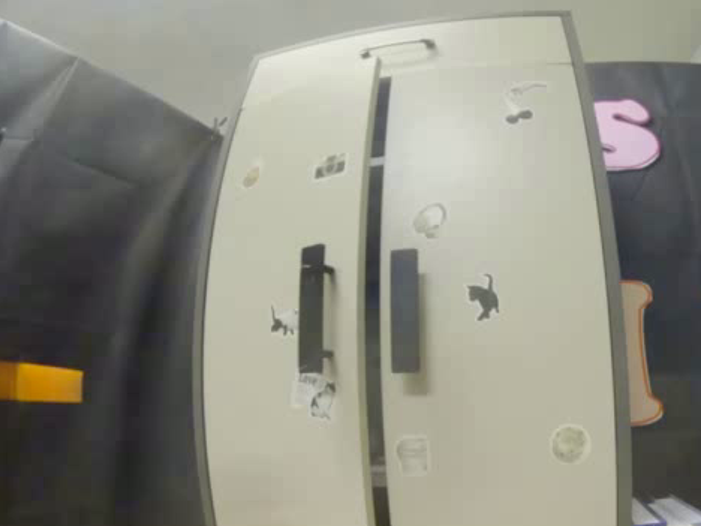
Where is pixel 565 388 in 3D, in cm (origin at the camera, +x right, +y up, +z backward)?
(21.8, -14.3, -43.8)

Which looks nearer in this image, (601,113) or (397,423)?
(397,423)

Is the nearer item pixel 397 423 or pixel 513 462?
pixel 513 462

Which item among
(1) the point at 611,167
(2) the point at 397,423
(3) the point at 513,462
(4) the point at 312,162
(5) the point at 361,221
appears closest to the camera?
(3) the point at 513,462

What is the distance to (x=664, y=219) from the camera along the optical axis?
826 mm

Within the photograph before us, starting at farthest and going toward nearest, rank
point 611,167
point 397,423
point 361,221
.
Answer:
point 611,167 → point 361,221 → point 397,423

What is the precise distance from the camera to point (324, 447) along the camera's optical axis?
1.555 ft

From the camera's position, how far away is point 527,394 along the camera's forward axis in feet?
1.473

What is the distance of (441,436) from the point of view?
1.516ft

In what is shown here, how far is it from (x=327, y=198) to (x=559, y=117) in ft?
1.016

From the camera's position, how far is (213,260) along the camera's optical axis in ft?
2.179

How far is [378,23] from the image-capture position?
190.5 cm

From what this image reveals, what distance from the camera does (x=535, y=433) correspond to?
1.416 ft

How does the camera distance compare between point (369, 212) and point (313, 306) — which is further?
point (369, 212)

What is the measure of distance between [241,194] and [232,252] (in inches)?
3.87

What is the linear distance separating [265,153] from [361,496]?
0.523 meters

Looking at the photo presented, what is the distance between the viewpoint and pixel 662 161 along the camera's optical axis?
2.841 feet

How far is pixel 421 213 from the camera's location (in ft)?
1.836

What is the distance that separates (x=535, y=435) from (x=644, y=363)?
1.606 ft

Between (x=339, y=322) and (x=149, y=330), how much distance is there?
781mm

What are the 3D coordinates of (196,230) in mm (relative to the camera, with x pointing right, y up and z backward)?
(-412, 117, -1245)

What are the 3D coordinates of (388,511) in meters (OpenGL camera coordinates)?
(0.028, -0.301, -0.455)

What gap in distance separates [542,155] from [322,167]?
26.7cm
